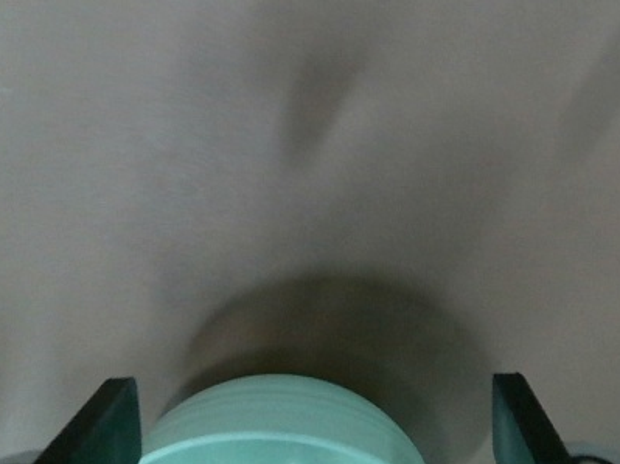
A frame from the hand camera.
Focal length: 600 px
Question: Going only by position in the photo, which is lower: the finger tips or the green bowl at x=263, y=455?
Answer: the green bowl at x=263, y=455

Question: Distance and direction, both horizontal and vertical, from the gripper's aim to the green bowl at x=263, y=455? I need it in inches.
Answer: left: 1.1 inches / down: 2.9 inches

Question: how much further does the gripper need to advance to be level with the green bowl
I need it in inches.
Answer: 3.2 inches

